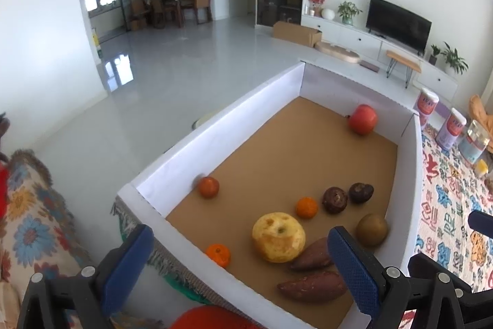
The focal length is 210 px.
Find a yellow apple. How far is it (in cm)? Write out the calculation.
Position in the image: (278, 236)
Endpoints: (251, 238), (306, 238)
Span in the image = 306 - 251 = 55 px
True span ≈ 6.4 cm
Distance = focal length * true span / span in the image = 210 * 6.4 / 55 = 24.4 cm
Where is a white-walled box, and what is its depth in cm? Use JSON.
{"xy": [208, 148], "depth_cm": 30.2}
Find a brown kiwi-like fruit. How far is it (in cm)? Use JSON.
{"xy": [372, 229], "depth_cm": 23.6}
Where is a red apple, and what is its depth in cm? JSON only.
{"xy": [362, 119], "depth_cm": 37.7}
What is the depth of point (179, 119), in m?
1.349
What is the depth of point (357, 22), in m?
1.988
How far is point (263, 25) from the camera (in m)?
2.833
